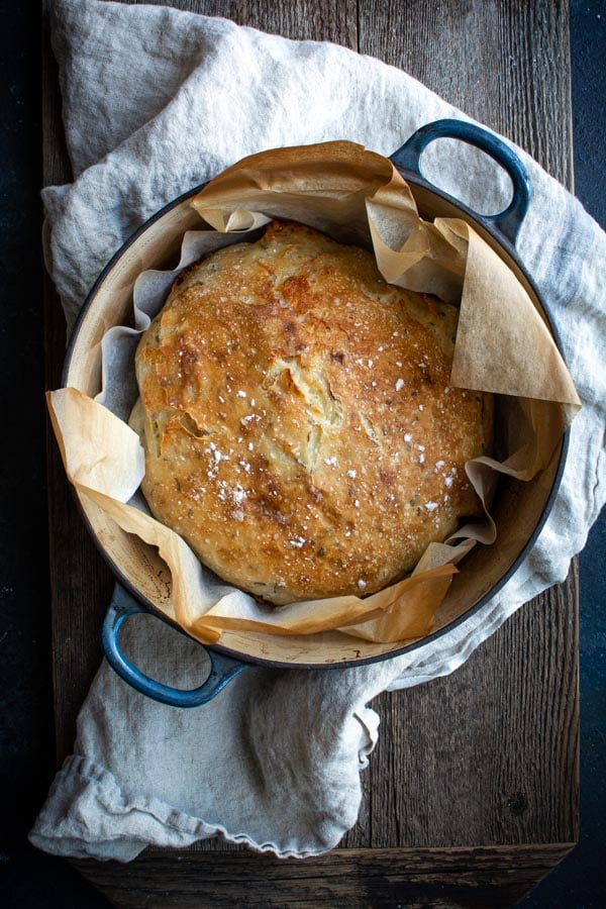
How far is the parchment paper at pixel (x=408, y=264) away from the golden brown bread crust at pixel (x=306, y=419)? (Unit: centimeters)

9.7cm

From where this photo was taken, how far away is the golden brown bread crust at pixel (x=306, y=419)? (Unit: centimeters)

61.1cm

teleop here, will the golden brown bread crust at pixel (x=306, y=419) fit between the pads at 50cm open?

yes

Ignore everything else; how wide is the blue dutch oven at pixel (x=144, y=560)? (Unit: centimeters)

26.2cm

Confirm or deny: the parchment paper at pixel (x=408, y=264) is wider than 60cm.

no

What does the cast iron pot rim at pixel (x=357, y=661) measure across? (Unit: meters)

0.257m

